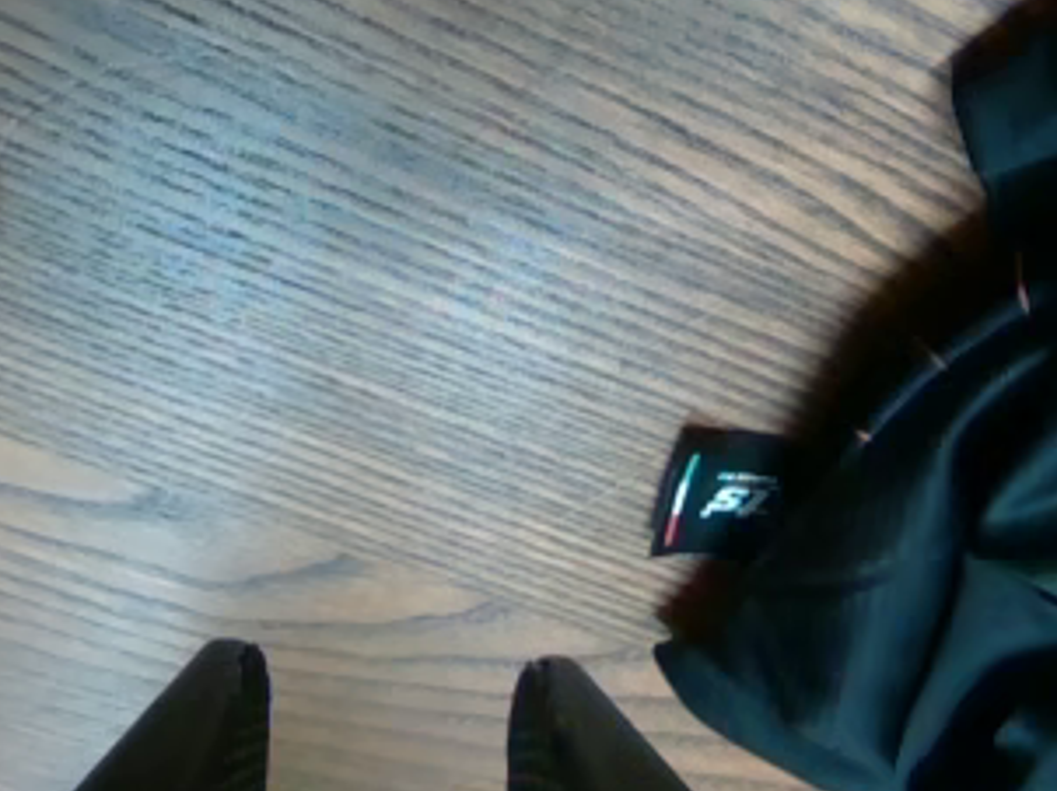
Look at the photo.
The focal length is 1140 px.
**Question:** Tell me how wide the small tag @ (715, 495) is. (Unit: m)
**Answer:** The small tag @ (715, 495) has a width of 0.021 meters.

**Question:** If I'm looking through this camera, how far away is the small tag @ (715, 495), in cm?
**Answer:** Along the camera's viewing axis, the small tag @ (715, 495) is 20.0 centimeters out.

